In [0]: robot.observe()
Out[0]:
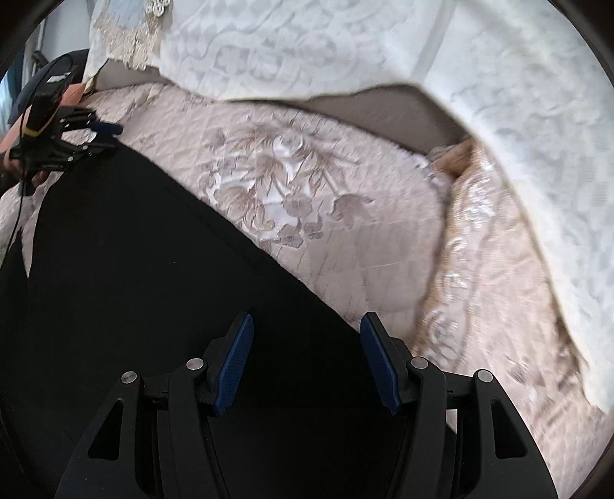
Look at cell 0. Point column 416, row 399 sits 0.062 meters from the camera.
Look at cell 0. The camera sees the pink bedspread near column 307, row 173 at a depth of 0.177 meters.
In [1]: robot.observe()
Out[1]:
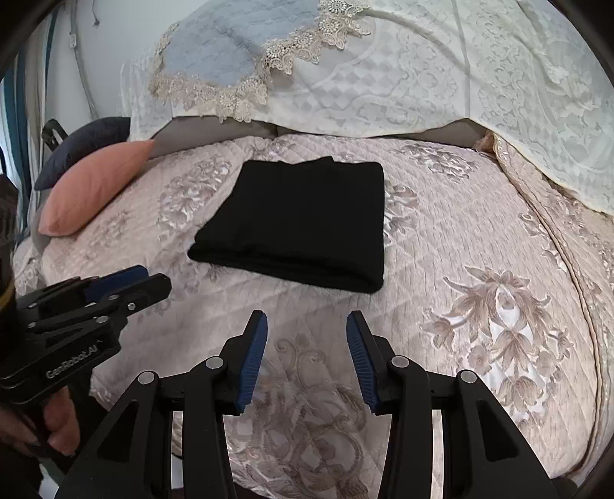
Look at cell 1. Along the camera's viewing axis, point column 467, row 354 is 0.139 meters out.
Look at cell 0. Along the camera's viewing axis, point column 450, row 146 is 0.150 meters out.
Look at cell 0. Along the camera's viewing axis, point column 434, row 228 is 0.154 meters out.
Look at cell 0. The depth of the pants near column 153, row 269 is 0.133 meters.
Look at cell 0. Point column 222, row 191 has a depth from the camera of 0.169 meters.
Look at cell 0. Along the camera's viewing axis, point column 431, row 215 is 0.160 meters out.
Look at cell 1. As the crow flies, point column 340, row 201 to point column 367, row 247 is 0.077 meters.
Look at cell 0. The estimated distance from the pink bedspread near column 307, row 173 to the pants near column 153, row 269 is 0.133 meters.
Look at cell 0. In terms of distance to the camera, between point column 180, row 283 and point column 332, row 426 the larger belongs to point column 180, row 283.
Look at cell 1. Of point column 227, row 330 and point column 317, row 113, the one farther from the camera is point column 317, row 113.
